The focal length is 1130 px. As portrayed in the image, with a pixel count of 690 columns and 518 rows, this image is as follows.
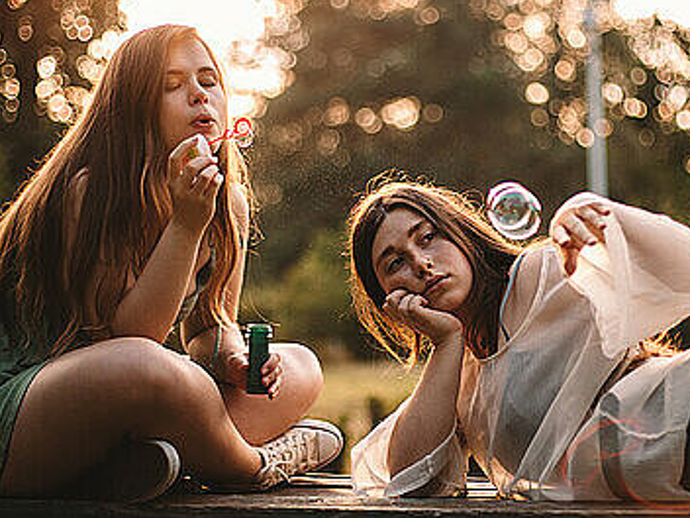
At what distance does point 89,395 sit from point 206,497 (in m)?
0.34

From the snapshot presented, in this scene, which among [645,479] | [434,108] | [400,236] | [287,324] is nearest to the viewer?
[645,479]

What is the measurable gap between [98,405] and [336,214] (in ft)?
88.0

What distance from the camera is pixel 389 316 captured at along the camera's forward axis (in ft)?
7.69

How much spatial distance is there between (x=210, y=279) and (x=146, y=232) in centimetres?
31

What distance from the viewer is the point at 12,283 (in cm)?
229

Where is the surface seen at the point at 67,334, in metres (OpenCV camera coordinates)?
(-0.52, 0.14, 2.19)

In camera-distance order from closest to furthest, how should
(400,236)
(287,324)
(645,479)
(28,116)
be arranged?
(645,479) < (400,236) < (28,116) < (287,324)

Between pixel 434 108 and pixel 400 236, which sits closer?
pixel 400 236

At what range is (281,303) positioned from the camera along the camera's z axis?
20.7 meters

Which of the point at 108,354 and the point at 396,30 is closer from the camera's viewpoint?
the point at 108,354

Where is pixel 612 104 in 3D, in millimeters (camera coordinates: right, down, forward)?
(5958, -3427, 24849)

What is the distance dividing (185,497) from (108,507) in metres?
0.17

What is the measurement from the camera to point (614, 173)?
2444 cm

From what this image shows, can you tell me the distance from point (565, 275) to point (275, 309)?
17879 mm

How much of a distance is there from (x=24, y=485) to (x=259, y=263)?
23820 mm

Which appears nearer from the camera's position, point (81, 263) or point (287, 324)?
point (81, 263)

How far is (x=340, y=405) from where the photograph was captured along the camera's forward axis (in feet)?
37.2

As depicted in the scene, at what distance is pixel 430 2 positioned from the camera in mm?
29230

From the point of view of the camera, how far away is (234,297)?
8.66ft

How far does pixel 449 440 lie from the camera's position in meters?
2.20

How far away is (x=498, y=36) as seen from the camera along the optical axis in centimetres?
2827

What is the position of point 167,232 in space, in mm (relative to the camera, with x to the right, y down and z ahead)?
(-329, -50, 2129)
